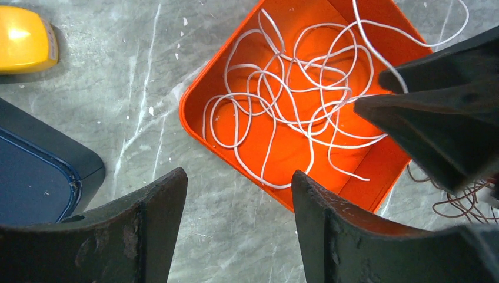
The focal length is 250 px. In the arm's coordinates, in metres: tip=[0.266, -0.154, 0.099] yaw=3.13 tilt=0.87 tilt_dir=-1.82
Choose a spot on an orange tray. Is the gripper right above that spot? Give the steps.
Orange tray: pixel (376, 162)
Where the gripper would land: (227, 164)
Gap right in the picture ≈ 0.159 m
Gap up in the picture ≈ -0.005 m
Picture right, in the arm's axes = (cos(yaw), sin(yaw)) = (cos(3.13), sin(3.13)) = (-1.000, 0.012)
Picture up, in the arm's axes = (-sin(yaw), cos(yaw)) = (-0.012, -1.000)
Move = gap right · picture right + gap up · picture up = 0.159 · (-1.000, 0.012) + (-0.005) · (-0.012, -1.000) = (-0.159, 0.007) m
Target = tip + move = (0.266, -0.154) + (-0.159, 0.007) = (0.107, -0.147) m
Length of the move = √((-0.159)² + 0.007²) = 0.159 m
Lined up (within 0.02 m)? 0.159 ≥ 0.02, so no
